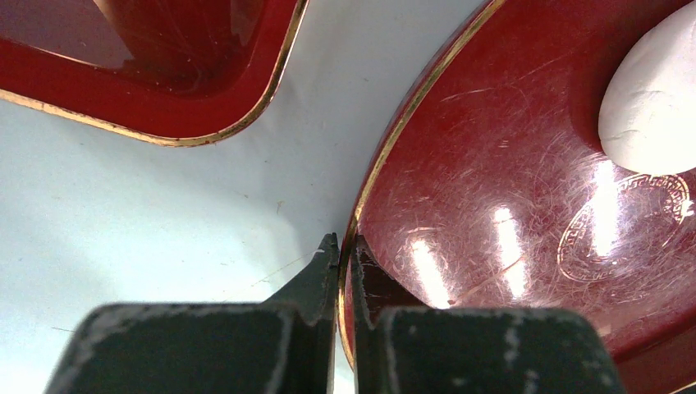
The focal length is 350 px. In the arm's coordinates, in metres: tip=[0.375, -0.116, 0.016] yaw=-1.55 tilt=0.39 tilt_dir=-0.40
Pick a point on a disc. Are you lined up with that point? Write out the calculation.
Disc: pixel (652, 115)
Where the gripper would land: (345, 237)
Offset right in the picture ≈ 0.112 m
Offset up in the picture ≈ 0.053 m
Picture right, in the arm's axes = (cos(yaw), sin(yaw)) = (cos(-1.55), sin(-1.55)) = (0.021, -1.000)
Picture up, in the arm's axes = (-sin(yaw), cos(yaw)) = (1.000, 0.021)
Move = offset right × picture right + offset up × picture up = 0.112 × (0.021, -1.000) + 0.053 × (1.000, 0.021) = (0.055, -0.111) m
New position = tip + move = (0.375, -0.116) + (0.055, -0.111) = (0.430, -0.227) m
Length of the move = √(0.055² + (-0.111)²) = 0.124 m
Lined up (within 0.02 m)? 0.124 ≥ 0.02, so no
